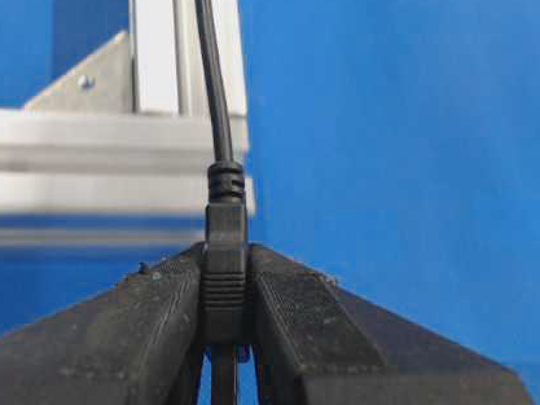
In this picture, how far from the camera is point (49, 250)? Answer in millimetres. 218 mm from the camera.
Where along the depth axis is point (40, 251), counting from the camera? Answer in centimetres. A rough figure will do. The camera is 22 cm from point (40, 251).
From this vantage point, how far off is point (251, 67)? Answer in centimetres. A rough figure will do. 27 cm from the camera.
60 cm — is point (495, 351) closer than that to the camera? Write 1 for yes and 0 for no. 1
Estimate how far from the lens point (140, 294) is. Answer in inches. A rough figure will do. Close to 4 in.
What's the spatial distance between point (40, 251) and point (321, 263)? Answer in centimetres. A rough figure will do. I get 8 cm.
